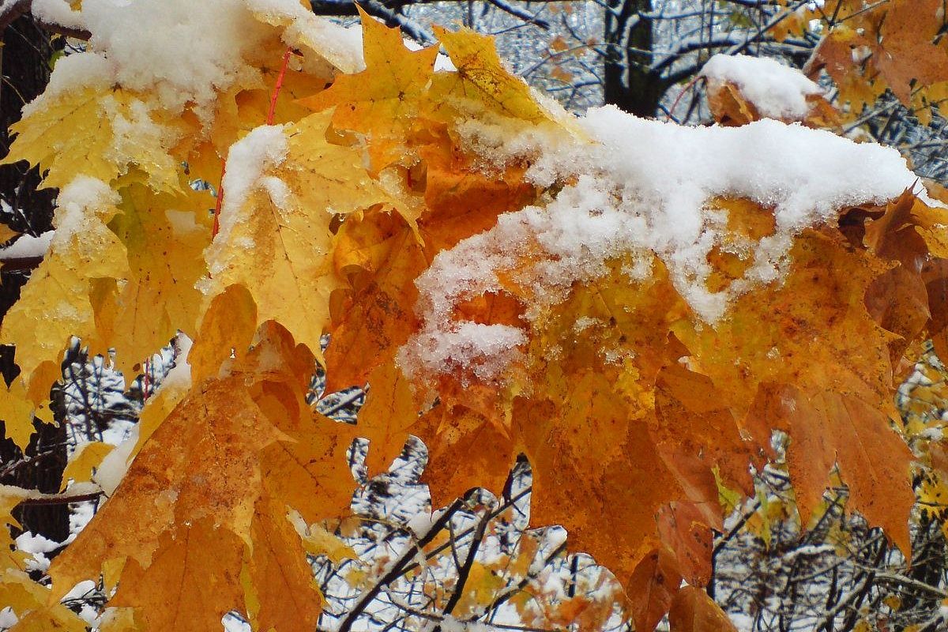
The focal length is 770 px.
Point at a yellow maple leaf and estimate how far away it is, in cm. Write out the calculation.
Position in the image: (290, 228)
Endpoints: (261, 321), (324, 113)
Size in the image = √((324 − 261)² + (321 − 113)²) = 217 px
Real size ≈ 11.0 cm
Distance = focal length × real size / size in the image = 770 × 11.0 / 217 = 39.0 cm
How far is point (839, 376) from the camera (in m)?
0.380
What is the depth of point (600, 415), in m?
0.378
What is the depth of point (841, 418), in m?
0.496
